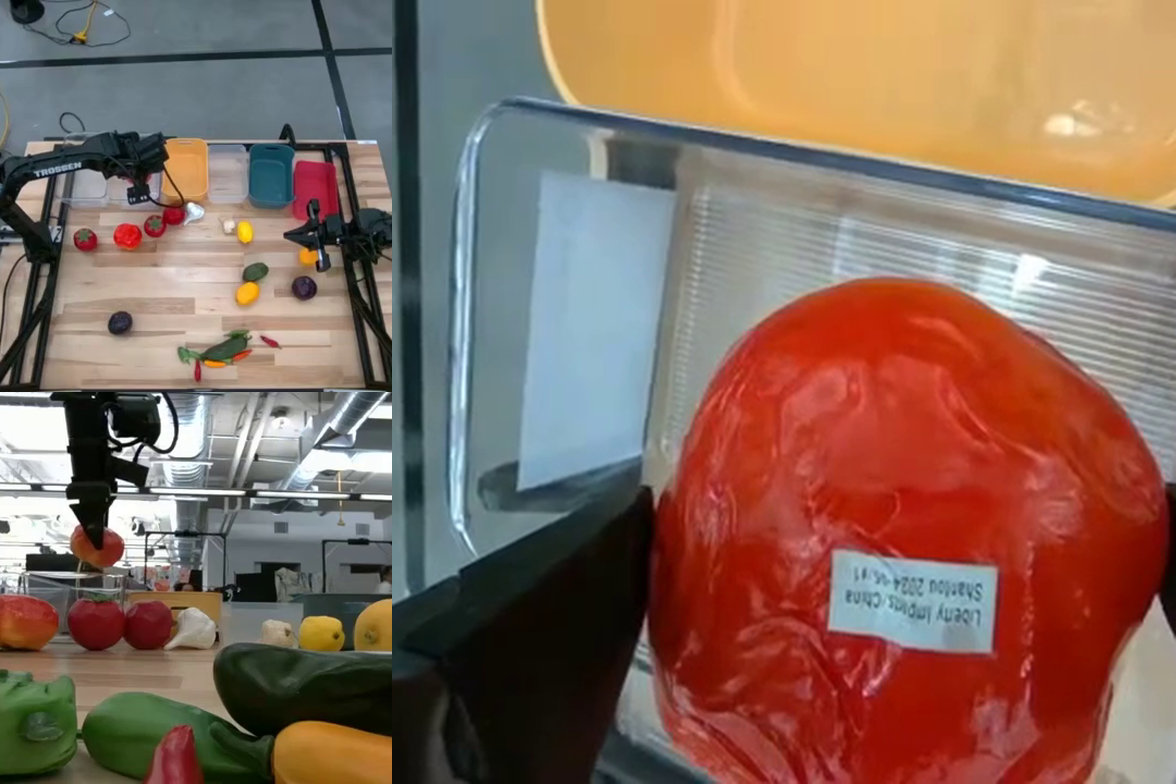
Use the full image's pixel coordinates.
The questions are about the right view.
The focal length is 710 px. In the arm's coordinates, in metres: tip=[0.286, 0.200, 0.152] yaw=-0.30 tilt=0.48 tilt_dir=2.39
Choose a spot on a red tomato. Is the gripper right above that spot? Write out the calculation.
Red tomato: pixel (907, 523)
Going straight down, the gripper lands at: (901, 522)
Offset right in the image: about 0.010 m
Offset up in the image: about 0.008 m
Image right, in the arm's axes = (cos(yaw), sin(yaw)) = (cos(-0.30), sin(-0.30)) = (0.955, -0.296)
Image up, in the arm's axes = (-sin(yaw), cos(yaw)) = (0.296, 0.955)
Move = offset right * image right + offset up * image up = 0.010 * (0.955, -0.296) + 0.008 * (0.296, 0.955) = (0.012, 0.005) m
Target = tip + move = (0.286, 0.200) + (0.012, 0.005) = (0.298, 0.205) m
Distance to move = sqrt(0.012^2 + 0.005^2) = 0.013 m
Lined up (within 0.02 m)? 0.013 < 0.02, so yes
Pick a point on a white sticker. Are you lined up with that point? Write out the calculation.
White sticker: pixel (913, 599)
Going straight down, the gripper lands at: (901, 522)
Offset right in the image: about 0.011 m
Offset up in the image: about 0.000 m
Image right, in the arm's axes = (cos(yaw), sin(yaw)) = (cos(-0.30), sin(-0.30)) = (0.955, -0.296)
Image up, in the arm's axes = (-sin(yaw), cos(yaw)) = (0.296, 0.955)
Move = offset right * image right + offset up * image up = 0.011 * (0.955, -0.296) + 0.000 * (0.296, 0.955) = (0.011, -0.003) m
Target = tip + move = (0.286, 0.200) + (0.011, -0.003) = (0.297, 0.197) m
Distance to move = sqrt(0.011^2 + (-0.003)^2) = 0.011 m
Lined up (within 0.02 m)? 0.011 < 0.02, so yes
